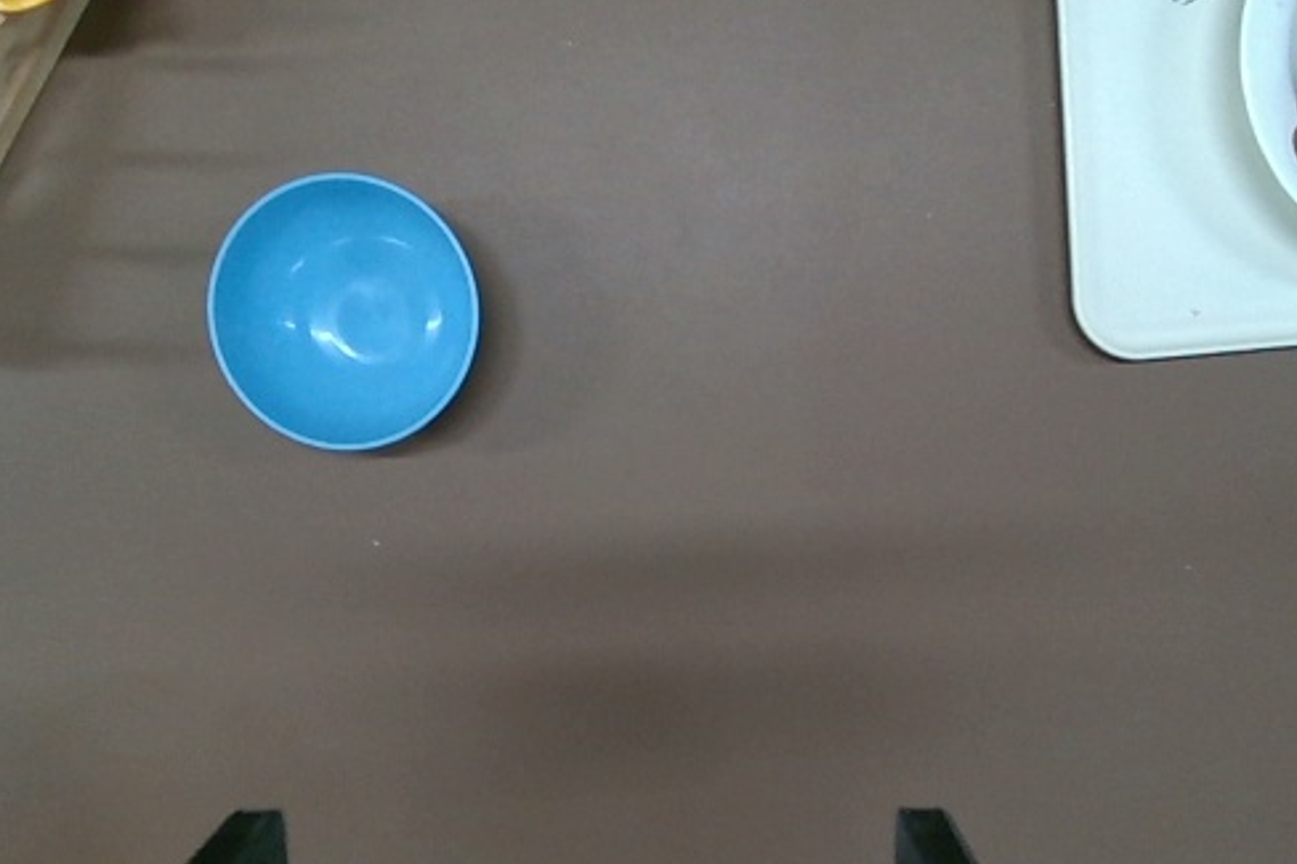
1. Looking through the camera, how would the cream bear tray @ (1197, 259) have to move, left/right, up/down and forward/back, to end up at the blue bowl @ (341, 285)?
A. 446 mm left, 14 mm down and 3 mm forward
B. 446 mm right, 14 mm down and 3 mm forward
A. 446 mm left, 14 mm down and 3 mm forward
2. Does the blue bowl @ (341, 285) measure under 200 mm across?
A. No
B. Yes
B. Yes
